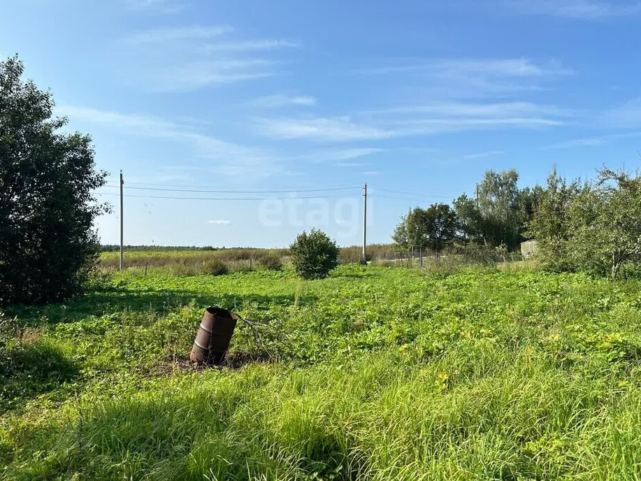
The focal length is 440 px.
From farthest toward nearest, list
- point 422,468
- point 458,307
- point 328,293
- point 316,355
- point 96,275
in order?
point 96,275 > point 328,293 > point 458,307 > point 316,355 > point 422,468

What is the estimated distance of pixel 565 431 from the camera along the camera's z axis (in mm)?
3378

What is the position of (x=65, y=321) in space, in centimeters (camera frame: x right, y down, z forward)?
(-556, 178, 949)

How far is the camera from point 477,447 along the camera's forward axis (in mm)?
3074

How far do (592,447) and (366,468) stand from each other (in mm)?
1536

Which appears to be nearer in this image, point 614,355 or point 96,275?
point 614,355

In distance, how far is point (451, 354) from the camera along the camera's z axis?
531 cm

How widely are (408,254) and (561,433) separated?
3083 cm

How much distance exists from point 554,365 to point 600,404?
1.03 m

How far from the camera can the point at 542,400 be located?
3.77m

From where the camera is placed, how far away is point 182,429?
347 centimetres

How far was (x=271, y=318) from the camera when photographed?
8.83 meters

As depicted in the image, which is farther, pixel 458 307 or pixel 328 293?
pixel 328 293

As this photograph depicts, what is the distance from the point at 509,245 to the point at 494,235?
6.25ft

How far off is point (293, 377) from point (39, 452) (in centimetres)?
239

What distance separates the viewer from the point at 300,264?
23.4 meters

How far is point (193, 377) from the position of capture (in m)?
5.29

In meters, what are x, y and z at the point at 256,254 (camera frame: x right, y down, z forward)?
(-5.10, 1.10, 35.08)

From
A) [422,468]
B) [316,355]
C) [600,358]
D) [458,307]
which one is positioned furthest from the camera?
[458,307]

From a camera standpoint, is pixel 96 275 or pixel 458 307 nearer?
pixel 458 307

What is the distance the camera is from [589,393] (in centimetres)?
388

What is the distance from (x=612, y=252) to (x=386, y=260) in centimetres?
2193

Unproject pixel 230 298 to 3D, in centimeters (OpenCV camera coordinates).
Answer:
(-252, 163, 1220)
